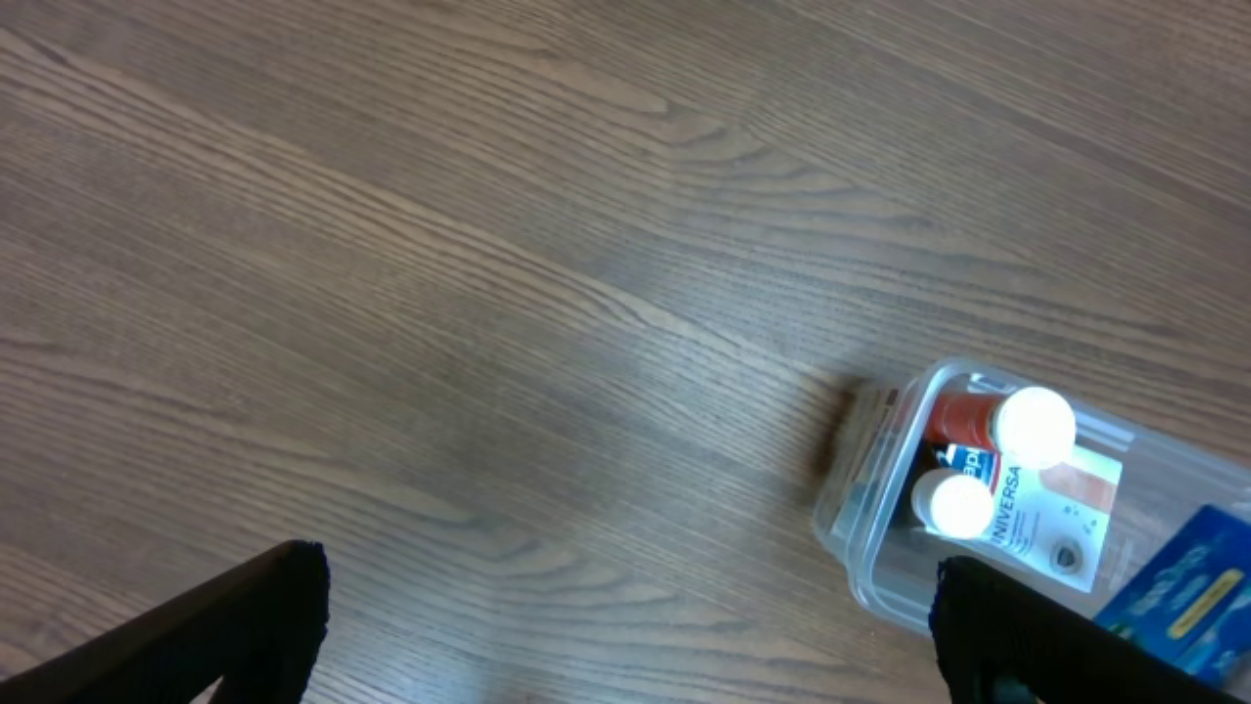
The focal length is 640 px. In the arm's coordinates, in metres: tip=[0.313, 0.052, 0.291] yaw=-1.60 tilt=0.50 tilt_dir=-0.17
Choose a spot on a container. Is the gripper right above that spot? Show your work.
Container: at (1183, 476)
Where the gripper would land: (587, 425)
Gap right in the image ~ 0.308 m
Gap up in the image ~ -0.018 m
Image right, in the arm's axes = (cos(yaw), sin(yaw)) = (cos(-1.60), sin(-1.60)) = (-0.029, -1.000)
Image up, in the arm's axes = (-sin(yaw), cos(yaw)) = (1.000, -0.029)
Move = gap right * image right + gap up * image up = 0.308 * (-0.029, -1.000) + (-0.018) * (1.000, -0.029) = (-0.027, -0.307) m
New position = tip + move = (0.313, 0.052) + (-0.027, -0.307) = (0.286, -0.255) m
Distance to move = sqrt((-0.027)**2 + (-0.307)**2) = 0.308 m
Lined up (within 0.02 m)? 0.308 >= 0.02, so no
